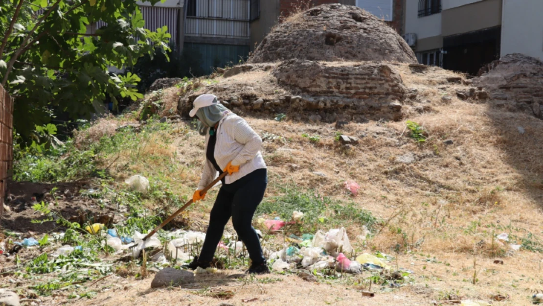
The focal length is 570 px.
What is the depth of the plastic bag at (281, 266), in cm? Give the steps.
Endpoints: (271, 265), (289, 265)
Physical size ≈ 14.7 cm
Apparent size = 289 − 271 = 18 px
Depth = focal length × physical size ÷ apparent size = 570 × 14.7 ÷ 18 = 465.5 cm
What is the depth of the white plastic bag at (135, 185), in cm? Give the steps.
Endpoints: (125, 179), (149, 188)
Physical size ≈ 30.4 cm
Apparent size = √((149 − 125)² + (188 − 179)²) = 26 px
Depth = focal length × physical size ÷ apparent size = 570 × 30.4 ÷ 26 = 666.5 cm
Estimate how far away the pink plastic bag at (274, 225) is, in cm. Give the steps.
Endpoints: (263, 222), (284, 225)
Physical size ≈ 23.8 cm
Apparent size = √((284 − 263)² + (225 − 222)²) = 21 px
Depth = focal length × physical size ÷ apparent size = 570 × 23.8 ÷ 21 = 646.0 cm
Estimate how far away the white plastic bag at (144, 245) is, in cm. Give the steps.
Endpoints: (131, 256), (159, 241)
Physical size ≈ 28.0 cm
Apparent size = √((159 − 131)² + (256 − 241)²) = 32 px
Depth = focal length × physical size ÷ apparent size = 570 × 28.0 ÷ 32 = 498.8 cm
